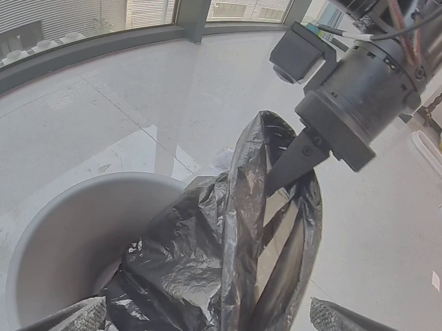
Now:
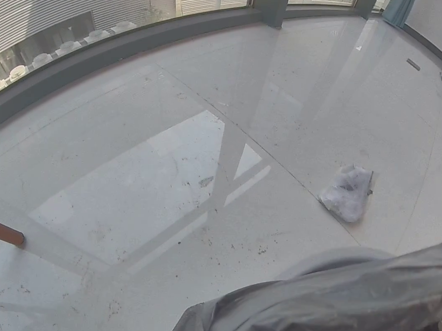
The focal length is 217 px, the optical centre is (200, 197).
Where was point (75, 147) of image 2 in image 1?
[4, 145]
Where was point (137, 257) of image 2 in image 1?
hidden
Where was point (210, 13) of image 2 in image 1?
[134, 30]
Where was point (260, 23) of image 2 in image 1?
[182, 40]
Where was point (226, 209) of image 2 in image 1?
hidden
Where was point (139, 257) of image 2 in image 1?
hidden
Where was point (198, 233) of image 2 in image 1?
hidden
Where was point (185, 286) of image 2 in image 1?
hidden
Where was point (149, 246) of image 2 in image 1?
hidden
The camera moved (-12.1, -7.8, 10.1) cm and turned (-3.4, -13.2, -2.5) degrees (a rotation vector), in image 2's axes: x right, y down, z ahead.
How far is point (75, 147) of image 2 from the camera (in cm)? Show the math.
Same point in image 1: (4, 145)
Lens distortion: too large to triangulate
Depth by eye ≈ 47.5 cm
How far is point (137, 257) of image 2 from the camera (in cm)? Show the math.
Same point in image 1: hidden, so can't triangulate
Depth by eye ≈ 36.9 cm
